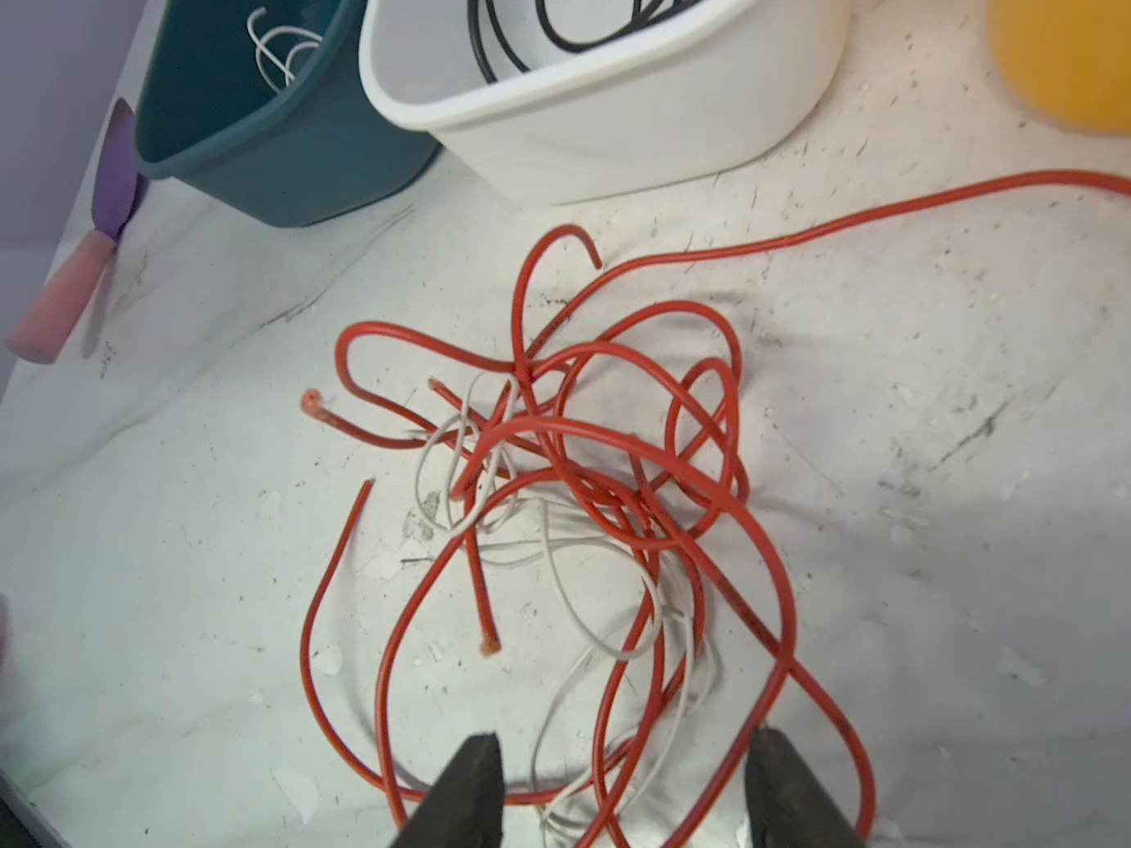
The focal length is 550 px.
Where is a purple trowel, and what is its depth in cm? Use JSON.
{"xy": [37, 340], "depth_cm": 36.9}
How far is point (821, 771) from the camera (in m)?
0.138
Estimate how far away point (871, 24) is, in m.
0.178
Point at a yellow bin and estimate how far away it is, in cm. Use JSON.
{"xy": [1125, 51], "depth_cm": 11.4}
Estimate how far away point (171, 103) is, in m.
0.283
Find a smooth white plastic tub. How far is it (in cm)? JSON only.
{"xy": [685, 99], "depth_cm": 15.0}
